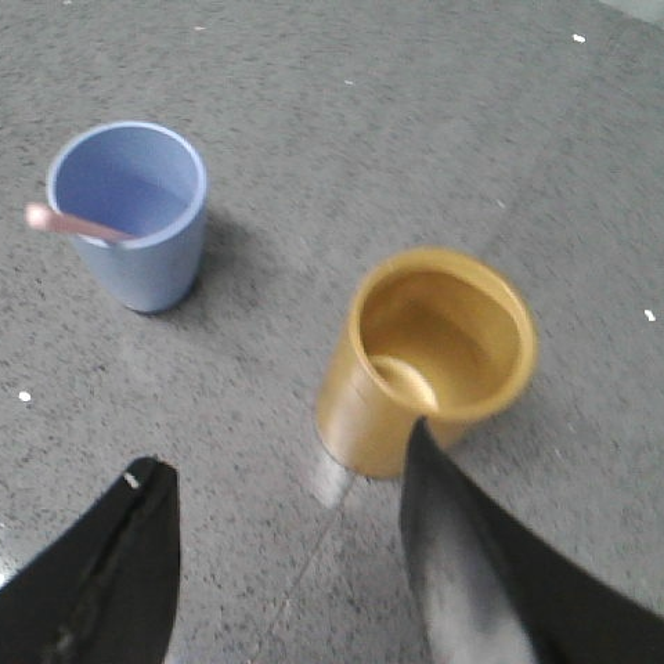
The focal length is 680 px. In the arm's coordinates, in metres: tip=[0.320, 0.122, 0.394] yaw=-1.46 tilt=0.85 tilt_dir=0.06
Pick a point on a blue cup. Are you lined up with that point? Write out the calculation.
Blue cup: at (129, 176)
Going straight down, the gripper lands at: (261, 624)
Offset right in the image ≈ -0.075 m
Offset up in the image ≈ 0.227 m
Image right, in the arm's axes = (cos(yaw), sin(yaw)) = (cos(-1.46), sin(-1.46)) = (0.111, -0.994)
Image up, in the arm's axes = (-sin(yaw), cos(yaw)) = (0.994, 0.111)
Move = offset right × image right + offset up × image up = -0.075 × (0.111, -0.994) + 0.227 × (0.994, 0.111) = (0.217, 0.100) m
Target = tip + move = (0.320, 0.122) + (0.217, 0.100) = (0.537, 0.222) m
Distance to move = √(0.217² + 0.100²) = 0.239 m
Lined up (within 0.02 m)? 0.239 ≥ 0.02, so no
